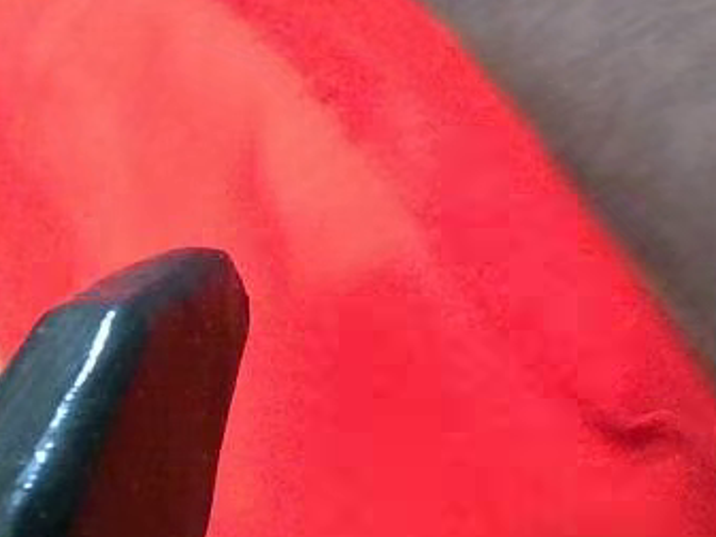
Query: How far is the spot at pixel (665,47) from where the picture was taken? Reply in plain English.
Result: It's roughly 16.4 centimeters from the lens.
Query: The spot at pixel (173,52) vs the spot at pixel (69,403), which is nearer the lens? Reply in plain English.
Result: It looks like the spot at pixel (69,403) is nearer.
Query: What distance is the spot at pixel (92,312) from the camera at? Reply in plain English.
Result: That's 7.5 centimeters.
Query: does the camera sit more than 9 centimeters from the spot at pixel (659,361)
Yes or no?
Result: Yes.
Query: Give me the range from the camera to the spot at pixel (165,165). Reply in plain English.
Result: About 18.1 centimeters from the camera.
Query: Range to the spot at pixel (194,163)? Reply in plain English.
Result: The depth is 17.6 centimeters.
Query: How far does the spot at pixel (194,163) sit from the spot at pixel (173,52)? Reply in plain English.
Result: They're about 2.8 centimeters apart.
